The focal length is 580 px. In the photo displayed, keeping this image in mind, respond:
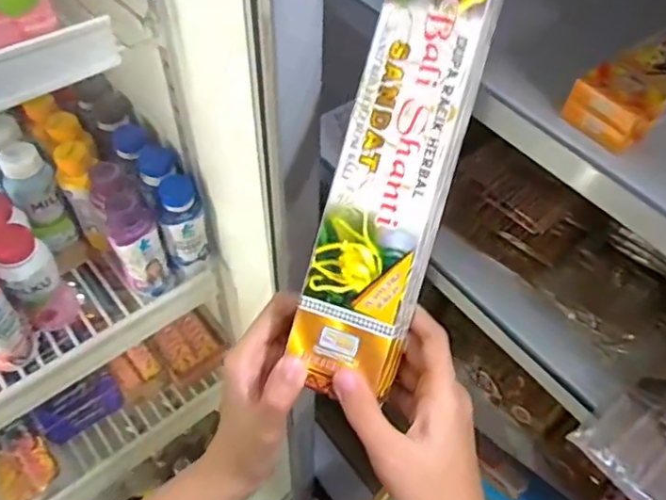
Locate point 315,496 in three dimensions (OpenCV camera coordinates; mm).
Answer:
(-36, 501, 1181)

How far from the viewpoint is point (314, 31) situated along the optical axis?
0.351 metres

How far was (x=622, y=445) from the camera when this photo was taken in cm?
52.7

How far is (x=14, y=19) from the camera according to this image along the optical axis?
1.403ft

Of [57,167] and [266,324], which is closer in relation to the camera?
[266,324]

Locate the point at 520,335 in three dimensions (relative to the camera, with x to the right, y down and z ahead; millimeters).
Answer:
(208, 95, 637)

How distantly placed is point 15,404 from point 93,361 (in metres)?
0.083

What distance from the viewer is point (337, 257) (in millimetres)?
318

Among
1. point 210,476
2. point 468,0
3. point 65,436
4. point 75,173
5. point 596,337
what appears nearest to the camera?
point 468,0

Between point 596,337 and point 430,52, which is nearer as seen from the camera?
point 430,52

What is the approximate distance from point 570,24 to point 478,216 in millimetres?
357

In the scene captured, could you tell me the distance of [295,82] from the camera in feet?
1.203

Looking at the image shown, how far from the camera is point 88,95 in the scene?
70.8 centimetres

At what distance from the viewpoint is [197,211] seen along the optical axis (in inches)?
24.41

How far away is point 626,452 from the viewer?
52.6 cm

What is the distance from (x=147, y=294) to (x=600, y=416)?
0.498m

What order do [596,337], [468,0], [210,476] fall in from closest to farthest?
[468,0]
[210,476]
[596,337]

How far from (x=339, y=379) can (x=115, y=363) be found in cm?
66.4

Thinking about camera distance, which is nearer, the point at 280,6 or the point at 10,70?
the point at 280,6

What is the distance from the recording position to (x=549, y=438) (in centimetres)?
82.3

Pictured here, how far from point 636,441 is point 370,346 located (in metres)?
0.364

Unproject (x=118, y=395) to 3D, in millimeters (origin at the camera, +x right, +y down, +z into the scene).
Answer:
(-319, 217, 866)

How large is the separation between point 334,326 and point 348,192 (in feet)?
0.243
